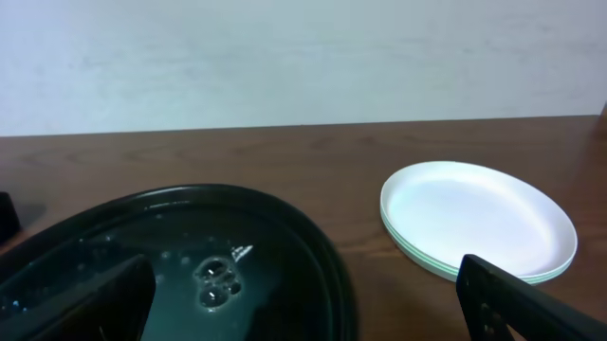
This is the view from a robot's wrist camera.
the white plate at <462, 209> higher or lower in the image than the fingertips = higher
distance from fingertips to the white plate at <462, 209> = 13 inches
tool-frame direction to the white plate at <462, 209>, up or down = down
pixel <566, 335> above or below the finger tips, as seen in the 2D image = below
